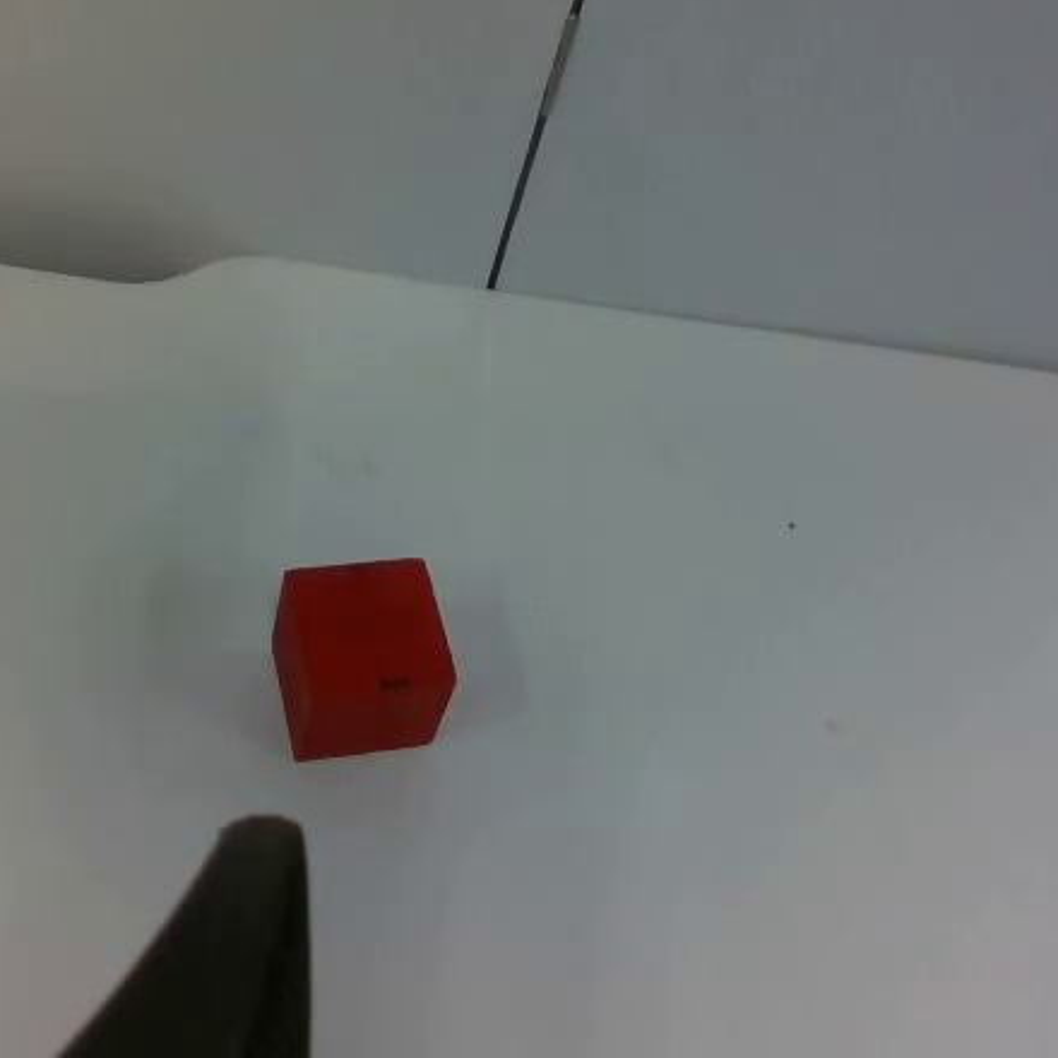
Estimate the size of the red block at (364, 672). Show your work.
Physical span ≈ 6.6 cm
Endpoints: (351, 563), (375, 752)
Span in the image = √((375 − 351)² + (752 − 563)²) = 191 px
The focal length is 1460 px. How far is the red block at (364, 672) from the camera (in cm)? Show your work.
Distance from the camera = focal length × physical span ÷ span in the image = 1460 × 6.6 ÷ 191 = 50.5 cm
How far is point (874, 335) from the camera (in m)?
0.675
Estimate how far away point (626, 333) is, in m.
0.661
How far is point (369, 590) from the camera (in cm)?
49.3
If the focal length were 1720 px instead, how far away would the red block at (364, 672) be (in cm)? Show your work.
Distance from the camera = focal length × physical span ÷ span in the image = 1720 × 6.6 ÷ 191 = 59.4 cm
